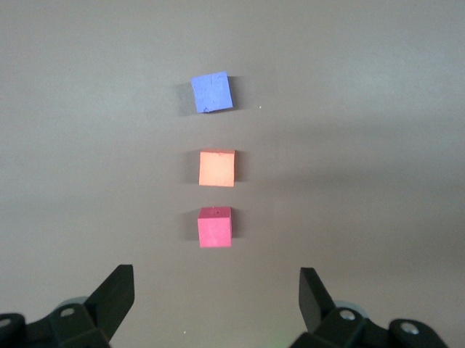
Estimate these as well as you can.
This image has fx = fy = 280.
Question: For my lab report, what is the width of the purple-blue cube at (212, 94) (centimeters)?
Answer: Roughly 5.9 cm

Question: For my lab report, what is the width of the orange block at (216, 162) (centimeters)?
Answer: Roughly 6.1 cm

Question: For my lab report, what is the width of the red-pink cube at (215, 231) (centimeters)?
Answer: Roughly 6.1 cm

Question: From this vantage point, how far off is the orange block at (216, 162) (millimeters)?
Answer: Roughly 498 mm

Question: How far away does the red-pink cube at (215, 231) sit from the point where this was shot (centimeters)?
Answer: Roughly 53.1 cm

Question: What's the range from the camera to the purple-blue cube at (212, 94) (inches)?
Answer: Roughly 18.5 in

